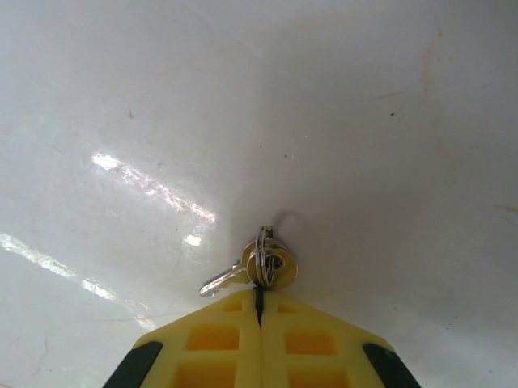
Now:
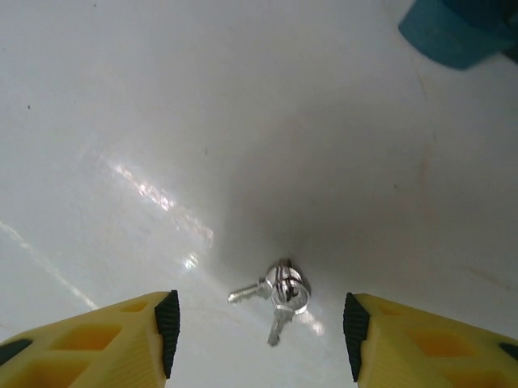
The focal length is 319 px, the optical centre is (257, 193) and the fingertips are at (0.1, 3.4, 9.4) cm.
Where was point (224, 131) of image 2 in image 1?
[148, 79]
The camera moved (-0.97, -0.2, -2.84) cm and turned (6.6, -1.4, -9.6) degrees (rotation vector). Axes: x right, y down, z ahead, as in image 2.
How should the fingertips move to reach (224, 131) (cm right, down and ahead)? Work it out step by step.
Match in image 1: (148, 79)
Lens distortion: small
With the camera's turn undone = (148, 79) rotated by (-6.6, 1.4, 9.6) degrees = (177, 104)
Parallax in x = 177 − 224 = -47 px
Pixels from centre = 177 − 257 = -80 px
Depth = (focal length × move right − pixels from centre × move ahead) ÷ parallax = (319 × (-0.97) − (-80) × (-2.84)) ÷ (-47) = (-309.43 − 227.2) ÷ (-47) = -536.63 ÷ (-47) = 11.4 cm
Right of the camera = (x − centre x) × depth ÷ focal length = (224 − 257) × 11.4 ÷ 319 = -1.2 cm
Down from the camera = (y − centre y) × depth ÷ focal length = (131 − 193) × 11.4 ÷ 319 = -2.2 cm
From the fingertips = (right, down, depth) − fingertips = (-1.2, -2.2, 11.4) − (0.1, 3.4, 9.4) = (-1.3, -5.6, 2.0) cm
Between the fingers? no
